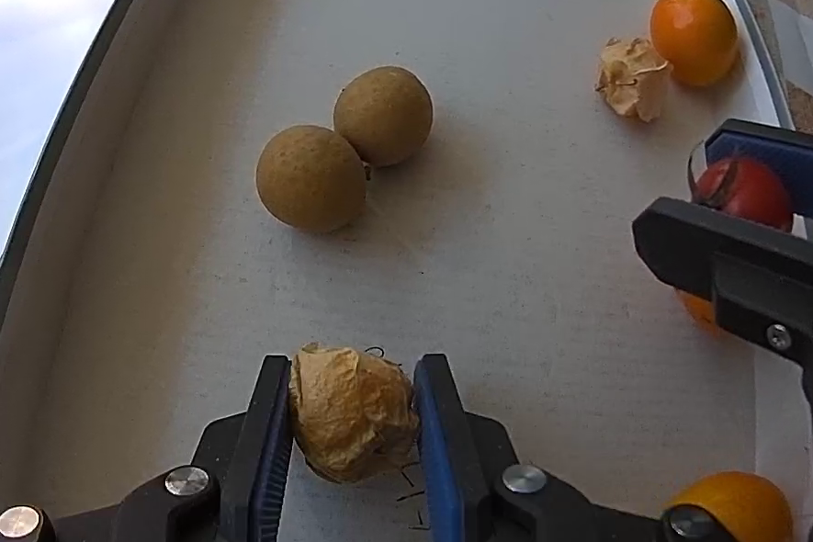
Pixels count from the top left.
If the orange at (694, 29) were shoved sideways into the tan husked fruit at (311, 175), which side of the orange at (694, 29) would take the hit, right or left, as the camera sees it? left
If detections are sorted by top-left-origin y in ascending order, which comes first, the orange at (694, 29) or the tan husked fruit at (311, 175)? the orange
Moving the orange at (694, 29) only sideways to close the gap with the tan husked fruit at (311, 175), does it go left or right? left
